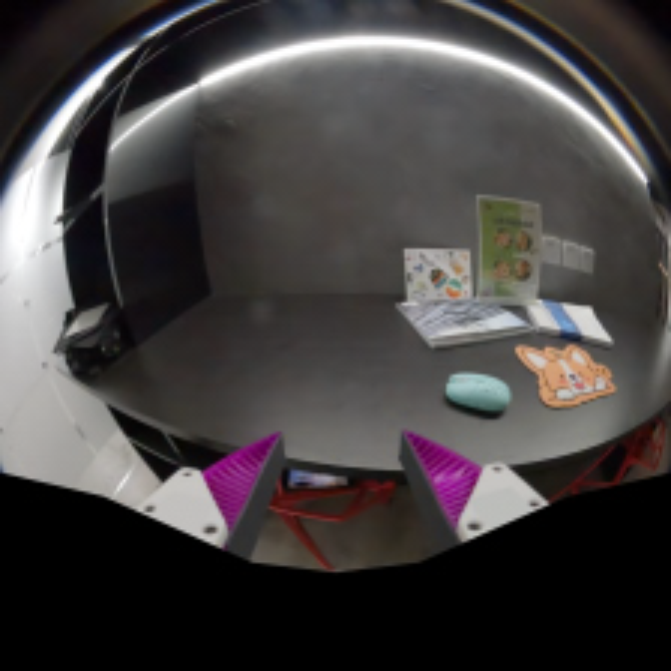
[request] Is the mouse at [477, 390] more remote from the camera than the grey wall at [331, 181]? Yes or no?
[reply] no
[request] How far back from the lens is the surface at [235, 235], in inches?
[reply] 31.9 in
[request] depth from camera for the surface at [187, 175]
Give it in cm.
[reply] 68.9 cm
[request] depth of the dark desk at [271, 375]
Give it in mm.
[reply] 449 mm
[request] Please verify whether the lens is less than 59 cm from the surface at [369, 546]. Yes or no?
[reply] no
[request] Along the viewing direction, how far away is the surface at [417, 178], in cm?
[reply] 62.6 cm
